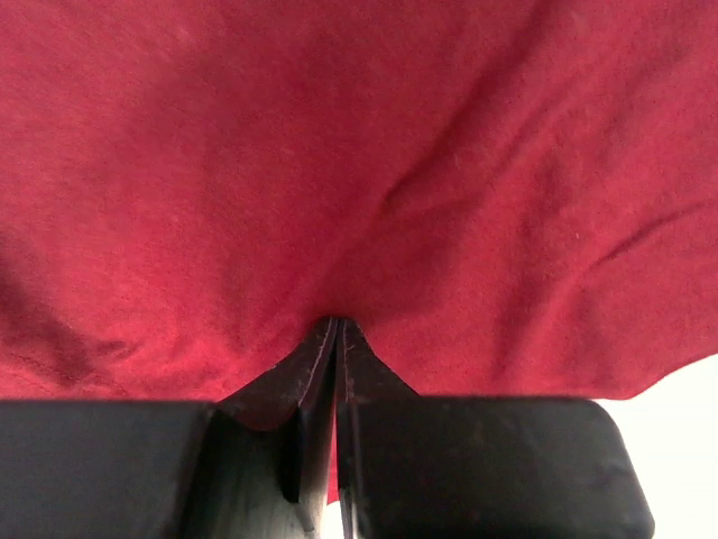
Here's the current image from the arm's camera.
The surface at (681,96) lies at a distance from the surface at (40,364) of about 196 millimetres.
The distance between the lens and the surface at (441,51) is 96 millimetres.
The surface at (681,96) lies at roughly 101 millimetres from the camera.
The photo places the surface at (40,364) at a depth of 142 millimetres.
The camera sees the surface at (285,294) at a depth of 137 millimetres.
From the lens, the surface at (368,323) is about 143 millimetres away.
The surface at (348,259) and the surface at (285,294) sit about 24 millimetres from each other.
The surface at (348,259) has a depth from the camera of 129 millimetres.
